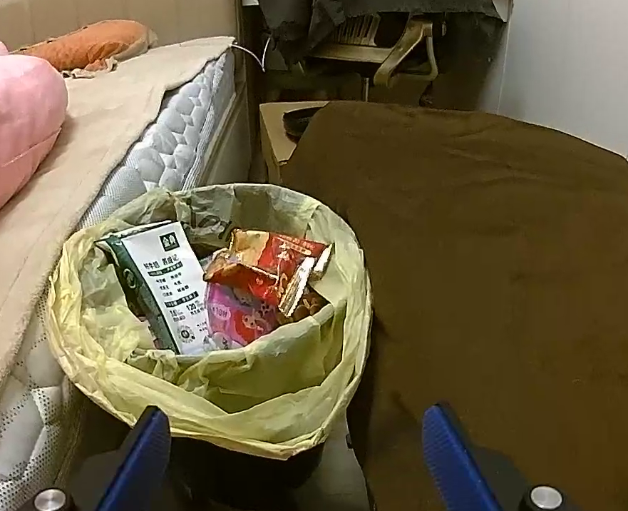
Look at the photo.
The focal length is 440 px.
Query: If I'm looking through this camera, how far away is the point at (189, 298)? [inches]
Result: Looks like 12.8 inches.
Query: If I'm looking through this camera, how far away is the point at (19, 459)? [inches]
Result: Looks like 7.2 inches.
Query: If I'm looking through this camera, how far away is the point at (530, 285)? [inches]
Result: Looks like 10.8 inches.
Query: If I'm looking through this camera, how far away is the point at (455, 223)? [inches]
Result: Looks like 13.0 inches.
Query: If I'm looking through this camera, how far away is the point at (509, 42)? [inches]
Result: Looks like 53.3 inches.
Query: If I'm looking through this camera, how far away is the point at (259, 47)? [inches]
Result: Looks like 55.8 inches.
